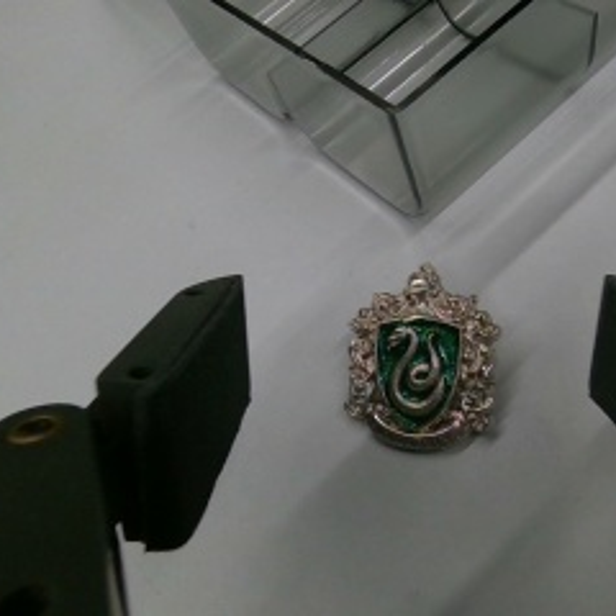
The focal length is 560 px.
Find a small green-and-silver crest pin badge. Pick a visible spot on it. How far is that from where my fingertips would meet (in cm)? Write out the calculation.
Where the fingertips would meet: pixel (433, 340), depth: about 11.2 cm
Small green-and-silver crest pin badge: pixel (422, 383), depth: about 12.0 cm
Ahead = object depth - fingertip depth = 12.0 - 11.2 = 0.8 cm
Right of the fingertips: about -0.2 cm
Down from the fingertips: about 1.0 cm
Total distance = sqrt(ahead^2 + right^2 + down^2) = sqrt(0.8^2 + (-0.2)^2 + 1.0^2) = 1.3 cm
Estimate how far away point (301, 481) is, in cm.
12.5
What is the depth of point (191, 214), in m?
0.174
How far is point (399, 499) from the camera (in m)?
0.118
